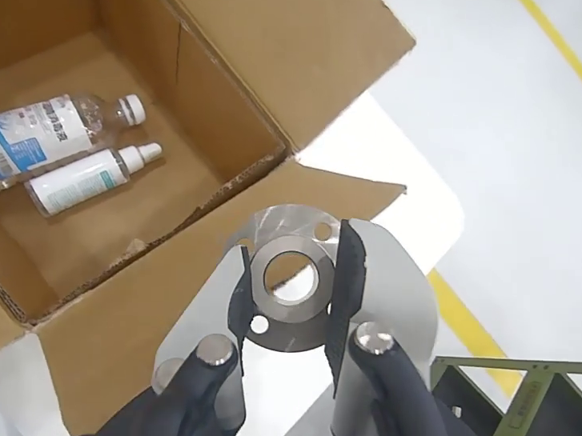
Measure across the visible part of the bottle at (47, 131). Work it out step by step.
Actual size ≈ 6.2 cm
Edge pixels: (35, 103), (61, 165)
Size in the image = √((61 - 35)² + (165 - 103)²) = 67 px
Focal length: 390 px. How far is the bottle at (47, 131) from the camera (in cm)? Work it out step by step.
Distance from the camera = focal length × actual size / size in the image = 390 × 6.2 / 67 = 36.1 cm
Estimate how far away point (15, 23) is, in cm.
38.2
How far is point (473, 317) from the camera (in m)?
1.293
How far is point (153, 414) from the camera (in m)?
0.074
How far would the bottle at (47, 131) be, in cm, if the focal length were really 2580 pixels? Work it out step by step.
Distance from the camera = focal length × actual size / size in the image = 2580 × 6.2 / 67 = 238.7 cm
